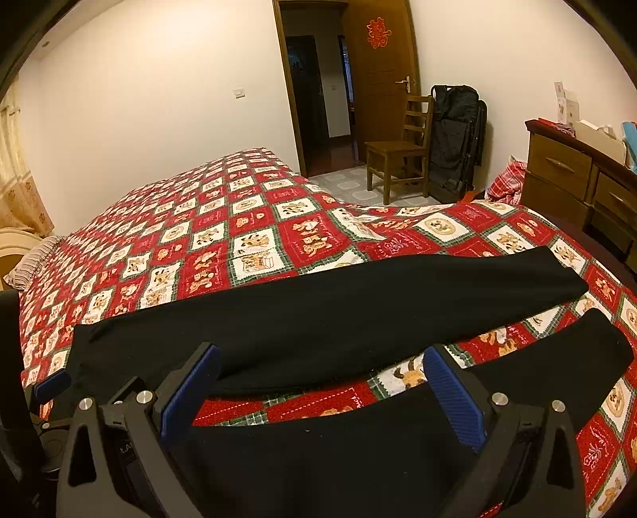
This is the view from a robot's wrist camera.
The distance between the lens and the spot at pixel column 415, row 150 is 157.2 centimetres.
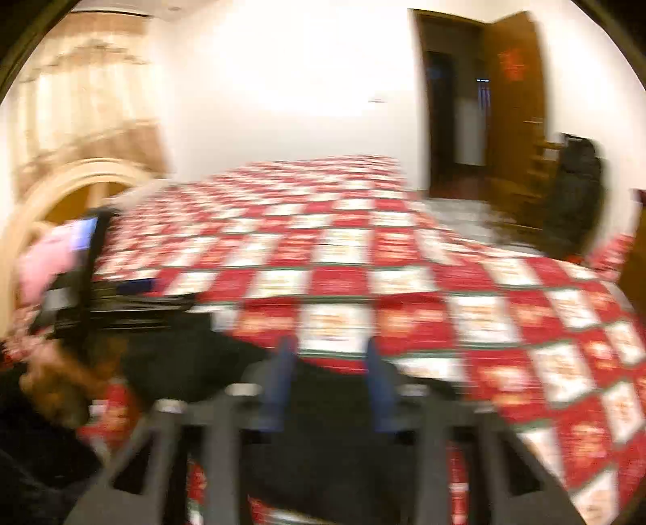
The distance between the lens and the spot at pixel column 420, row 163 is 214.4 centimetres.
